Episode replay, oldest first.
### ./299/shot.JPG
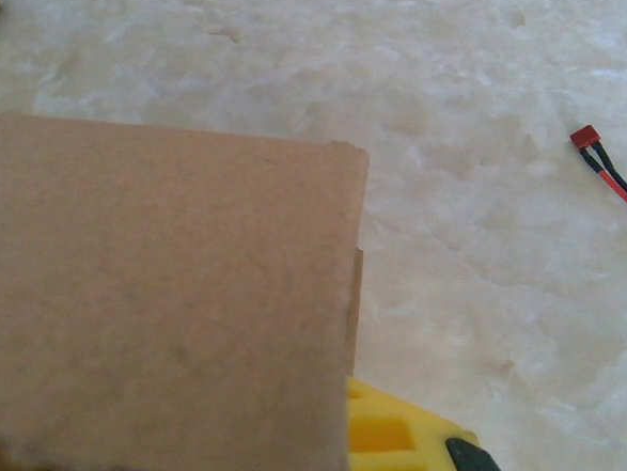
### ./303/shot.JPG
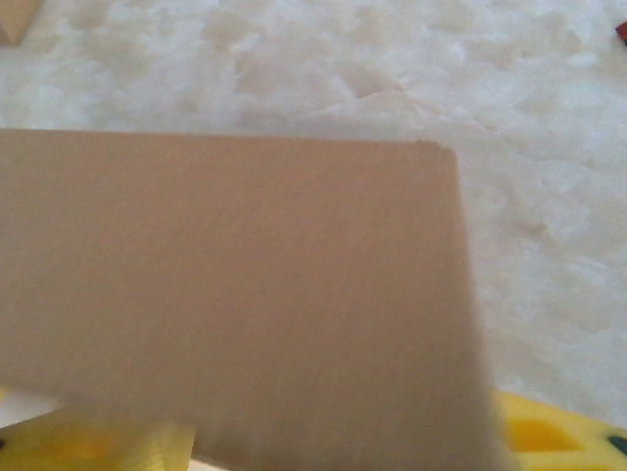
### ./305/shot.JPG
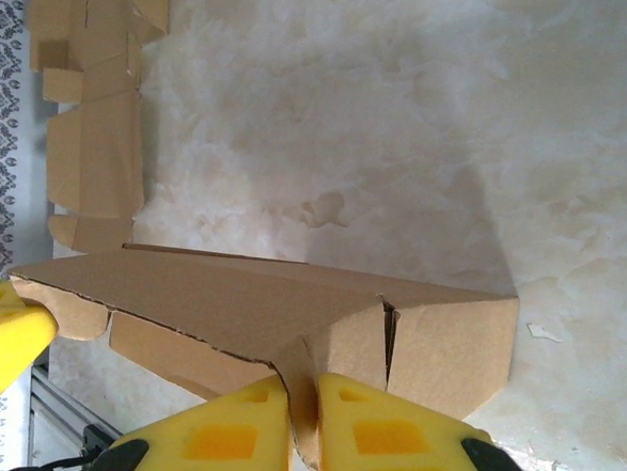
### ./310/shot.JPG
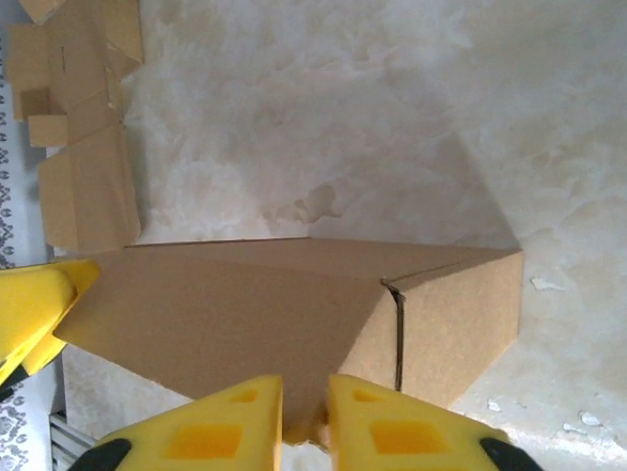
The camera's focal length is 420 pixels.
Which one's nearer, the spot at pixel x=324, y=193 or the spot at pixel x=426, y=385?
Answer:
The spot at pixel x=426, y=385 is nearer the lens.
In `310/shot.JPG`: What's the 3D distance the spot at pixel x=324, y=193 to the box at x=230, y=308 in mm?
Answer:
About 185 mm.
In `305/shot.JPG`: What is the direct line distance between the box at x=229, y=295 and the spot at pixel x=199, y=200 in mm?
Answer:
My estimate is 303 mm.
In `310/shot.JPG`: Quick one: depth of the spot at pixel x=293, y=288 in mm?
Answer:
It's roughly 136 mm from the lens.
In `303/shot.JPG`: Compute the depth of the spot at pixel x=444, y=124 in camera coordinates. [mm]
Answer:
It's 275 mm away.
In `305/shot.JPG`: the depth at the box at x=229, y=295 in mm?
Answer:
I'd say 124 mm.
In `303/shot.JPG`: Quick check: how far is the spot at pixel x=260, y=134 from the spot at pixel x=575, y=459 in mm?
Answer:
Around 263 mm, point to point.
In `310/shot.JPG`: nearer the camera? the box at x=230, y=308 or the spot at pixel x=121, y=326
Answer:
The box at x=230, y=308 is closer.
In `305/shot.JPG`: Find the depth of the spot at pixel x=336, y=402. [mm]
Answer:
75 mm from the camera.
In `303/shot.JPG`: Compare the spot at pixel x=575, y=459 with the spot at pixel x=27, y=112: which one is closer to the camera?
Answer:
The spot at pixel x=575, y=459 is nearer the lens.
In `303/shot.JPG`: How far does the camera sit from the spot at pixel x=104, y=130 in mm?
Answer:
311 mm.
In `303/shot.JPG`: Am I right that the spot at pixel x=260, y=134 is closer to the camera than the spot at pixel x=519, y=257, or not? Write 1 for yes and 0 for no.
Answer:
0
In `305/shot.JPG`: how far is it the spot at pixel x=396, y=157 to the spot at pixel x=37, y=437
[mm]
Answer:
About 744 mm, straight-line.
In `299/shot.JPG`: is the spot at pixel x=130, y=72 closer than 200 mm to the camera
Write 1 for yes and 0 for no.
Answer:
0
